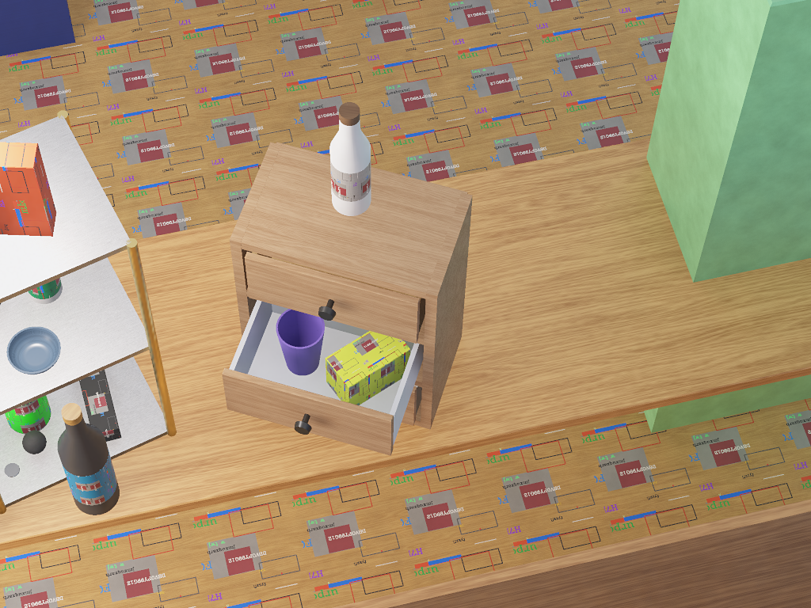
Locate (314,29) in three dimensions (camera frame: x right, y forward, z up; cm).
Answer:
(-21.0, 439.2, 63.6)

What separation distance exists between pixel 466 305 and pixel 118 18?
4.867 ft

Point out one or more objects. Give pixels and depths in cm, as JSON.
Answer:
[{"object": "bowl", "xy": [33, 350], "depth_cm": 291.8}, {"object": "bottle", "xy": [350, 164], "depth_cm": 276.9}]

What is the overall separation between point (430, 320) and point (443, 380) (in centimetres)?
32.4

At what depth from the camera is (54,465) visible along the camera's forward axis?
10.335ft

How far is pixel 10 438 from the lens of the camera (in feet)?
10.41

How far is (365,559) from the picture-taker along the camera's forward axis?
3.73 m

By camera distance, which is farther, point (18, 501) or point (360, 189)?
point (18, 501)

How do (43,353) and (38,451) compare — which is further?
(38,451)

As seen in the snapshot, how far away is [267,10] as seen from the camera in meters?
4.42

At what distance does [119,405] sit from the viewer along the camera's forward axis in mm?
3207

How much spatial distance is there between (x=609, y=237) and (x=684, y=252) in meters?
0.14

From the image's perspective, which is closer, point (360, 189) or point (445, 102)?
point (360, 189)

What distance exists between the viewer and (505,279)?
335.5 cm

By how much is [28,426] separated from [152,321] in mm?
417

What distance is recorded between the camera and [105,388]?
3.18 metres

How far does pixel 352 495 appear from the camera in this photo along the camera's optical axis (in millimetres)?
3799

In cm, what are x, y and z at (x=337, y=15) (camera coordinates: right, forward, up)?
(-15.8, 441.4, 67.2)
